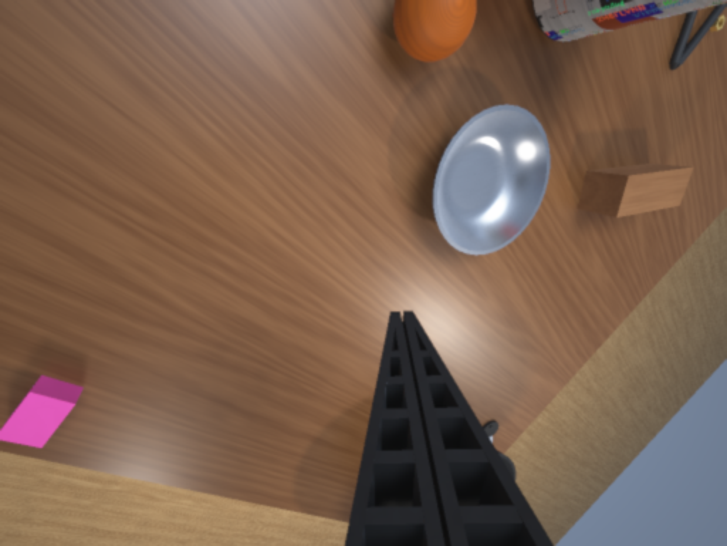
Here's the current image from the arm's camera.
Is it the nut at (717, 23) or the spot at pixel (137, 219) that's farther from the camera? Answer: The nut at (717, 23).
Depth to the block at (40, 413), please. Answer: 0.179 metres.
the depth at the key at (490, 428)? Answer: 0.384 metres.
